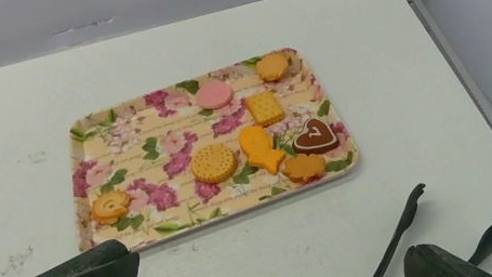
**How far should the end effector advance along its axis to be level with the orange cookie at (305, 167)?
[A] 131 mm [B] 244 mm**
[B] 244 mm

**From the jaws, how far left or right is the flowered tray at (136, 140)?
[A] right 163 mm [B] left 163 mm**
[B] left 163 mm

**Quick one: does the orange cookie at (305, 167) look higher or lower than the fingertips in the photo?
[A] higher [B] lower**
[A] higher

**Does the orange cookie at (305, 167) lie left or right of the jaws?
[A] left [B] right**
[B] right

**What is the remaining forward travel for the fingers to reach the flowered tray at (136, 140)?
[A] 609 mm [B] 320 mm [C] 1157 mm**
[B] 320 mm

